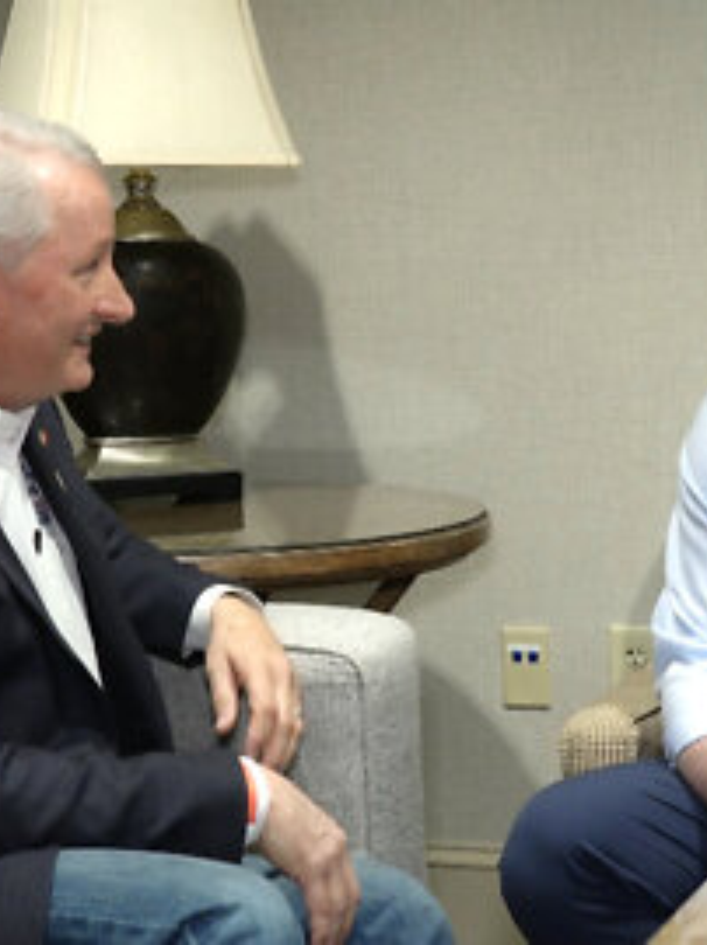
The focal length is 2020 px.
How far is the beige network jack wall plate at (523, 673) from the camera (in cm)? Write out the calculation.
Edge pixels: (525, 625), (527, 710)
Actual size ≈ 12.1 cm
Apparent size = √((527 − 525)² + (710 − 625)²) = 85 px
Depth = focal length × actual size ÷ apparent size = 2020 × 12.1 ÷ 85 = 287.6 cm
